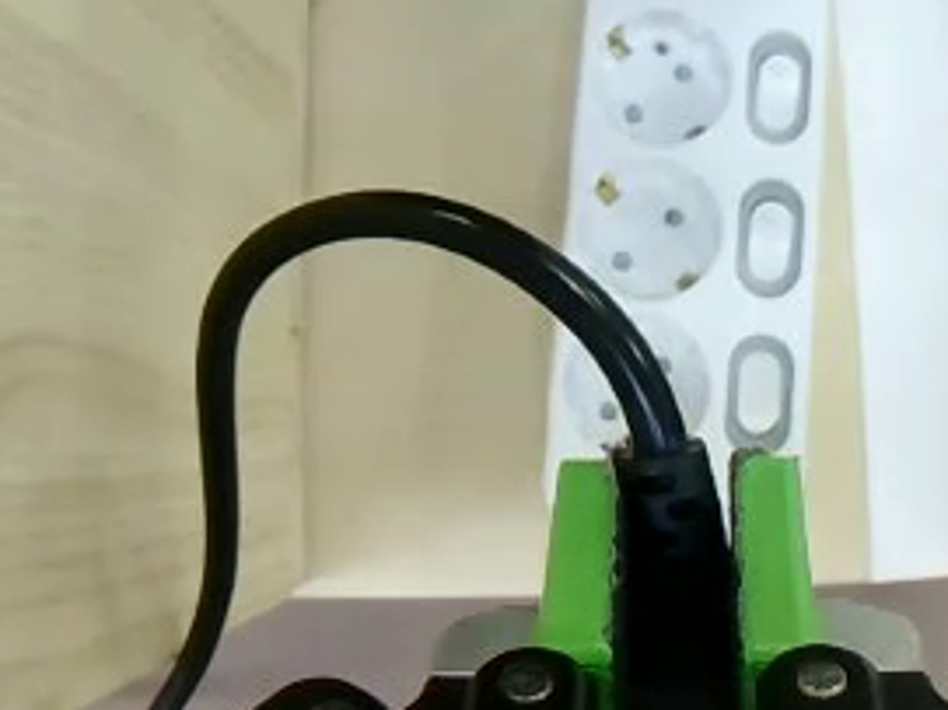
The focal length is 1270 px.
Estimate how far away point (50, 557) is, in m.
0.187
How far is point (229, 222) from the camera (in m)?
0.294
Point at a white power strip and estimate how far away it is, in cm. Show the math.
Position in the image: (701, 106)
Opposite edges: (571, 189), (815, 205)
Span in pixels = √((815 - 571)² + (205 - 189)²) = 245 px
Physical span ≈ 6.5 cm
Distance from the camera = focal length × physical span / span in pixels = 1270 × 6.5 / 245 = 33.7 cm
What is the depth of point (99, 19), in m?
0.217
